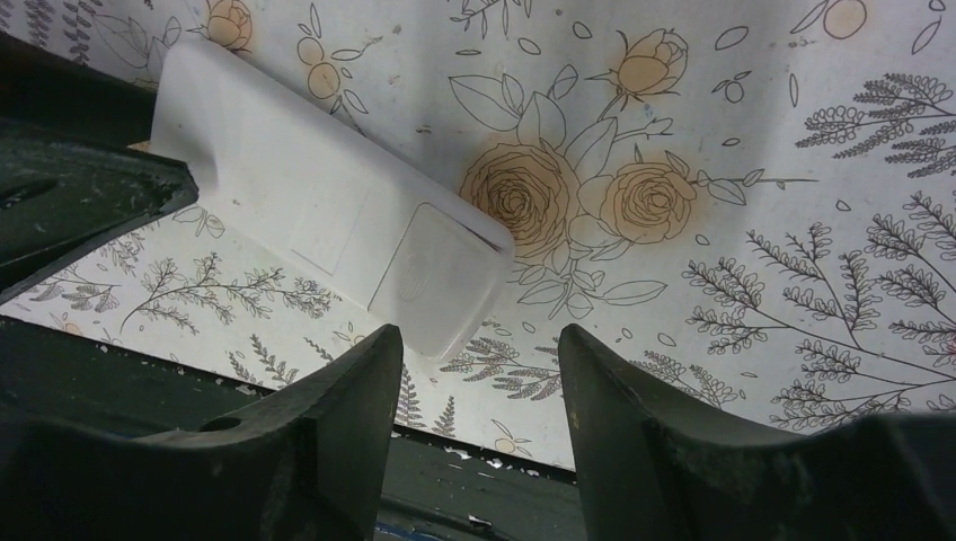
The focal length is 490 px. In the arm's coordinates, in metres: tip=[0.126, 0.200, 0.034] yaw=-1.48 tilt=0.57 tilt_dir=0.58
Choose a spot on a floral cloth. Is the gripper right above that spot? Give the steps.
Floral cloth: pixel (701, 147)
Where the gripper would land: (493, 314)
Offset right in the image: about 0.058 m
Offset up in the image: about 0.054 m
Image right, in the arm's axes = (cos(yaw), sin(yaw)) = (cos(-1.48), sin(-1.48)) = (0.091, -0.996)
Image up, in the arm's axes = (-sin(yaw), cos(yaw)) = (0.996, 0.091)
Move = offset right * image right + offset up * image up = 0.058 * (0.091, -0.996) + 0.054 * (0.996, 0.091) = (0.059, -0.053) m
New position = tip + move = (0.126, 0.200) + (0.059, -0.053) = (0.185, 0.147) m
Length of the move = sqrt(0.059^2 + (-0.053)^2) = 0.079 m
Lined up (within 0.02 m)? 0.079 >= 0.02, so no
